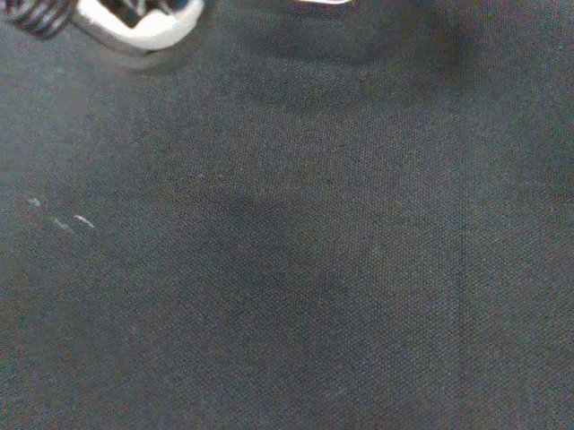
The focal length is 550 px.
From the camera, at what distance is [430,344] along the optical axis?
0.441 feet

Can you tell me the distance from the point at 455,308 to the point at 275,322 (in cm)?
4.5

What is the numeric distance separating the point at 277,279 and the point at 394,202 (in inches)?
1.50

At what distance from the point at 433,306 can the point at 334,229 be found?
32 mm

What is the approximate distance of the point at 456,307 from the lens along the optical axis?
0.138m

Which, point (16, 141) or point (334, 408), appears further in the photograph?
point (16, 141)

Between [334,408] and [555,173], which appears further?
[555,173]

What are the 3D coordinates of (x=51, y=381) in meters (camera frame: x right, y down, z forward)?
(-0.057, 0.040, 0.132)

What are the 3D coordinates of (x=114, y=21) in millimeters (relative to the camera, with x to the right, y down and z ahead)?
(-52, -58, 165)

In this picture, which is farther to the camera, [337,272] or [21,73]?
[21,73]

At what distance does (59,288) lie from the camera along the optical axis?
141 mm

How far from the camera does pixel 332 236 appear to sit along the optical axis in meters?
0.146

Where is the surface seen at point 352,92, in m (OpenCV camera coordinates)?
(0.019, -0.037, 0.164)

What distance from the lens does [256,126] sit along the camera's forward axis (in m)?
0.159

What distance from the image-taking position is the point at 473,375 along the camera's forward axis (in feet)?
0.431

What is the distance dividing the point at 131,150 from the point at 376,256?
0.246 ft

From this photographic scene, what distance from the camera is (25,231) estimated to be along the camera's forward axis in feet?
0.485

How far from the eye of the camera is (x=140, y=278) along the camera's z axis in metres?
0.142

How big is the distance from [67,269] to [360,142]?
8.7 centimetres

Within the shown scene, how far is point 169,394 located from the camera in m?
0.131

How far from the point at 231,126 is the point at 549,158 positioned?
0.295ft
